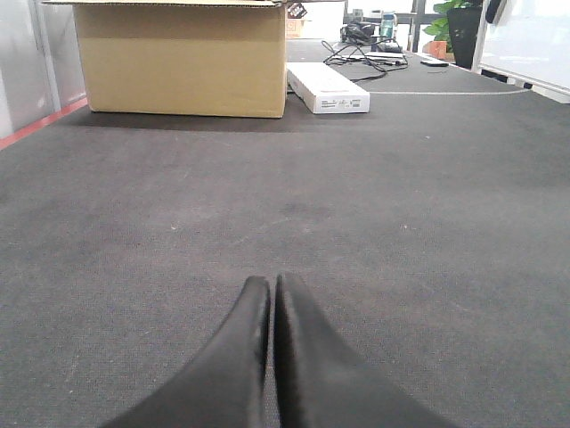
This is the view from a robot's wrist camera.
**Compute the depth of the spot at pixel 563,208 in camera coordinates. Report lengths in inches. Tell me briefly.**
I'd estimate 22.9 in.

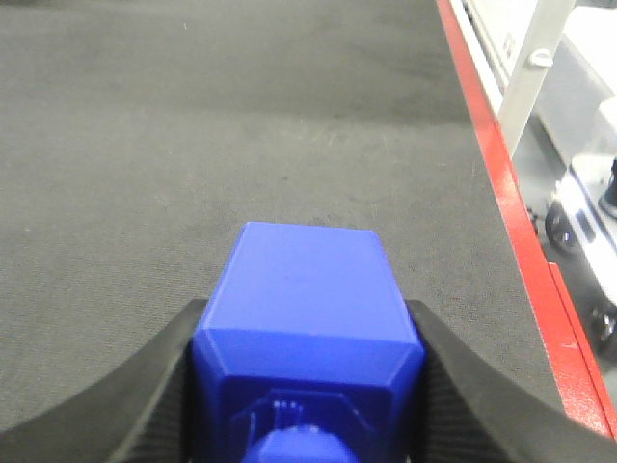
**Compute the depth of the spot at pixel 588,193 in camera coordinates. Report lengths in inches. Tell me briefly.**
I'd estimate 47.7 in.

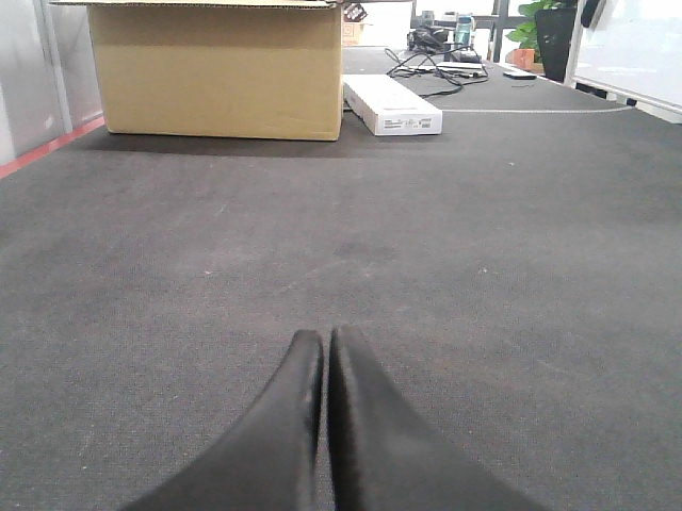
**Compute the depth of the spot at pixel 374,68 in camera coordinates. Report lengths in inches. Tell me briefly.**
I'd estimate 77.5 in.

